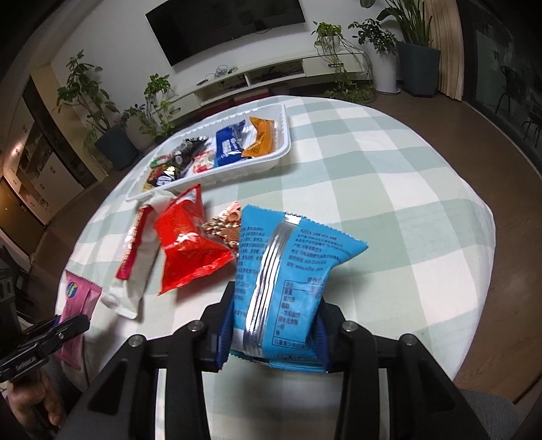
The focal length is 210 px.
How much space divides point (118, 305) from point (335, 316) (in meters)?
0.204

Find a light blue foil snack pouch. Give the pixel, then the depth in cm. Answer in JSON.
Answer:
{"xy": [288, 271], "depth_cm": 9.4}

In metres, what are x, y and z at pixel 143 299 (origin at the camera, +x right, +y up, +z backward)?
(-0.143, -0.072, -0.193)

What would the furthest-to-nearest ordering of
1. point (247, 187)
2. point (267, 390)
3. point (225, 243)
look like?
1. point (247, 187)
2. point (225, 243)
3. point (267, 390)

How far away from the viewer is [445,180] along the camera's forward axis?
16.8 cm

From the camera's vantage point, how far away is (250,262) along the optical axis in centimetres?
10.1

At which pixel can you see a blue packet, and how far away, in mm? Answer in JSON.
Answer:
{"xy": [229, 146], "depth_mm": 266}

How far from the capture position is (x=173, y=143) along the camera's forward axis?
39.6cm

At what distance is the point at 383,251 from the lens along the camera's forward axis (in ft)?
0.503

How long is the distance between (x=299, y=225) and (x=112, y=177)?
298.1 centimetres

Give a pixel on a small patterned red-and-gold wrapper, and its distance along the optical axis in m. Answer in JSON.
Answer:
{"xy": [225, 225], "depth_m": 0.193}

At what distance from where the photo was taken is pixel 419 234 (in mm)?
149

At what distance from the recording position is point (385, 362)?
6.1 cm

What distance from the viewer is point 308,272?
0.308ft

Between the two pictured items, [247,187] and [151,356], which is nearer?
[151,356]

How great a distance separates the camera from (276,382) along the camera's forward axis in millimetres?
118

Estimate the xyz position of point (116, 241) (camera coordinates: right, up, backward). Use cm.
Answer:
(-26.1, -1.1, -27.7)

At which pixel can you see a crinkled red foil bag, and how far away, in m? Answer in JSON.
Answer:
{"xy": [188, 247], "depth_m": 0.159}

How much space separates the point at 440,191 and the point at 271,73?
79.72 inches

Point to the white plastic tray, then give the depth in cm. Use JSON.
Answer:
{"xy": [274, 159], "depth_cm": 23.8}

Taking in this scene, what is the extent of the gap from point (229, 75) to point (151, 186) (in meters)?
1.757

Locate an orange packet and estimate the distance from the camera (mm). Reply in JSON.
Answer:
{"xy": [261, 139], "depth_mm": 263}

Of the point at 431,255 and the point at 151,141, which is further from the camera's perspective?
the point at 151,141
